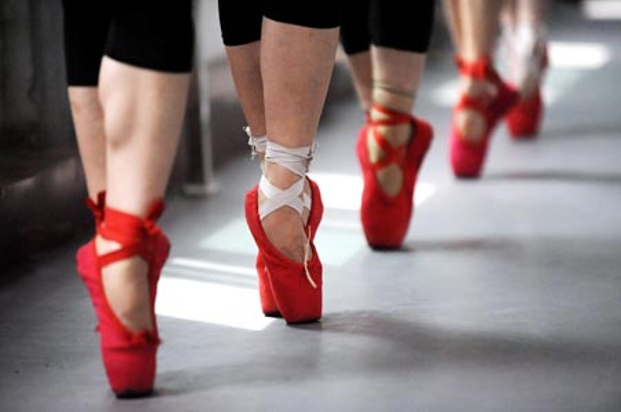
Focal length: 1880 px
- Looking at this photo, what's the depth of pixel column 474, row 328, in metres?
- 2.78 meters
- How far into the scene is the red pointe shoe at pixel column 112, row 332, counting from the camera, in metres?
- 2.45 meters
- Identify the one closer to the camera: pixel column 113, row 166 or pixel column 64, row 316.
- pixel column 113, row 166
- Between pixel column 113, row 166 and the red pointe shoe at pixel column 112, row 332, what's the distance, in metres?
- 0.22 meters
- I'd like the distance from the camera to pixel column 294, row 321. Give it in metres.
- 2.81 meters
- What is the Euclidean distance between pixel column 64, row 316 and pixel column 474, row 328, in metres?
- 0.63 meters
